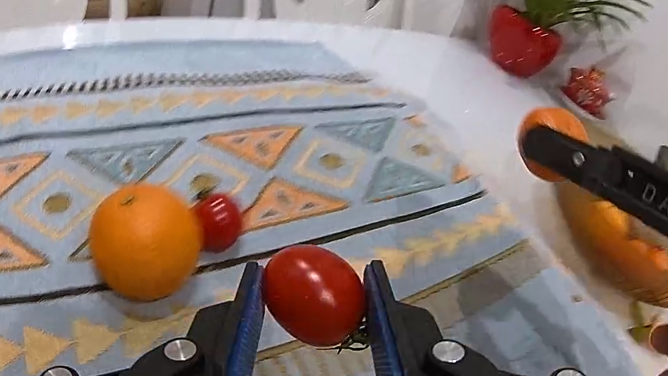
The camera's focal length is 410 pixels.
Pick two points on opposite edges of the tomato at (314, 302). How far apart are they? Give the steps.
Physical span ≈ 3.0 cm
Edges: (314, 245), (314, 347)
Apparent span = 347 − 245 = 102 px
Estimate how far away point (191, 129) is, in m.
0.311
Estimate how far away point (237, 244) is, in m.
0.247
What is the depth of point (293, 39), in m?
0.541
